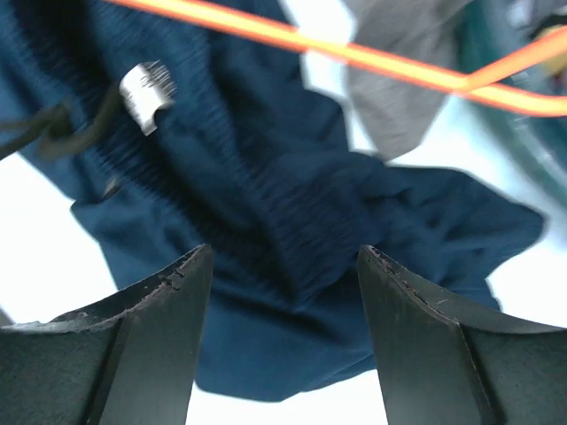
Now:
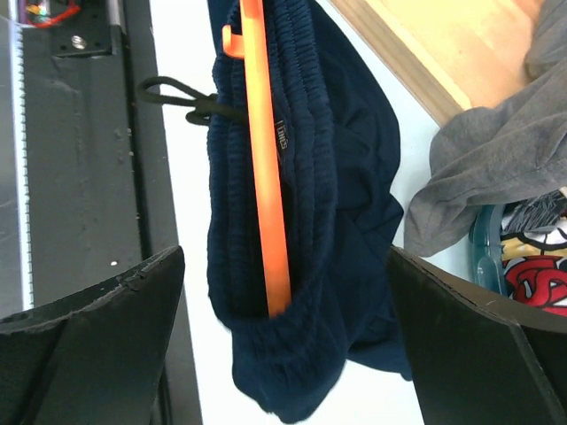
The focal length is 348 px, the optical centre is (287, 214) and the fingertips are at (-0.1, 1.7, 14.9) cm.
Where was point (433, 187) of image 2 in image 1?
[368, 25]
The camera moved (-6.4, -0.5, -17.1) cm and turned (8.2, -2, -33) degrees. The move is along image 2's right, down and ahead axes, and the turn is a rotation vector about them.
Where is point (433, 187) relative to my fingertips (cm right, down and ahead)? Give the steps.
In image 1: (368, 25)
Lens distortion: small
With the camera's turn undone = (368, 25) rotated by (-8.2, 2, 33) degrees = (449, 154)
Parallax in y = 154 - 187 = -33 px
Pixels from centre = 154 - 214 = -60 px
Depth = (focal length * move down - pixels from centre * move ahead) / parallax = (348 * (-0.5) - (-60) * (-17.1)) / (-33) = (-174 - 1026) / (-33) = -1200 / (-33) = 36.4 cm
Right of the camera = (x - centre x) * depth / focal length = (433 - 287) * 36.4 / 348 = 15.3 cm
Down from the camera = (y - centre y) * depth / focal length = (187 - 214) * 36.4 / 348 = -2.8 cm
From the fingertips = (right, down, depth) - fingertips = (15.3, -2.8, 36.4) - (-0.1, 1.7, 14.9) = (15.4, -4.5, 21.5) cm
Between the fingers? no
